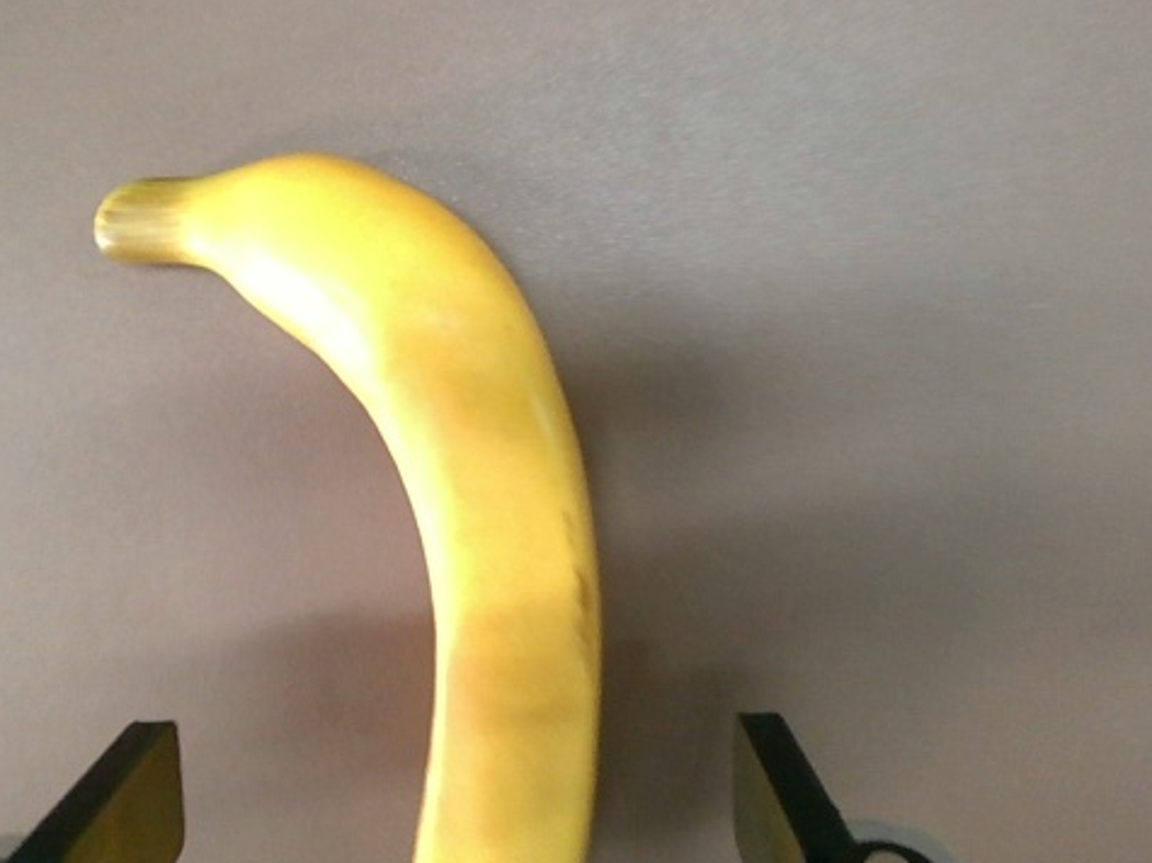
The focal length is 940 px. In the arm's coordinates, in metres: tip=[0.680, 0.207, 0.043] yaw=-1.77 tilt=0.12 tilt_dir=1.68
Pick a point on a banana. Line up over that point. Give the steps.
Banana: pixel (338, 250)
Spot straight below the gripper: (472, 711)
Error right in the image ≈ -0.025 m
Error up in the image ≈ 0.086 m
Image right, in the arm's axes = (cos(yaw), sin(yaw)) = (cos(-1.77), sin(-1.77)) = (-0.198, -0.980)
Image up, in the arm's axes = (-sin(yaw), cos(yaw)) = (0.980, -0.198)
Move = error right × image right + error up × image up = -0.025 × (-0.198, -0.980) + 0.086 × (0.980, -0.198) = (0.089, 0.007) m
New position = tip + move = (0.680, 0.207) + (0.089, 0.007) = (0.769, 0.214) m
Length of the move = √(0.089² + 0.007²) = 0.089 m
Already lined up (within 0.02 m)? 0.089 ≥ 0.02, so no
